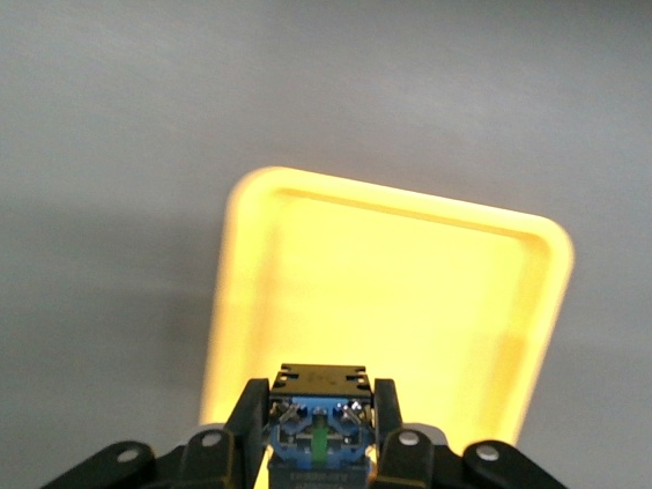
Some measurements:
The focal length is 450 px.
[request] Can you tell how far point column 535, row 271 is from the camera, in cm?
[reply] 35.8
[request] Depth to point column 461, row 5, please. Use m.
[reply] 0.328
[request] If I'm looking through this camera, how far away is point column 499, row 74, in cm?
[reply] 33.8
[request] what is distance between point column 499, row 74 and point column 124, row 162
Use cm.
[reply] 29.8
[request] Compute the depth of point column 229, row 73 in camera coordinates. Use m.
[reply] 0.339
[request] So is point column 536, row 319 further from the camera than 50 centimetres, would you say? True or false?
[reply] False.
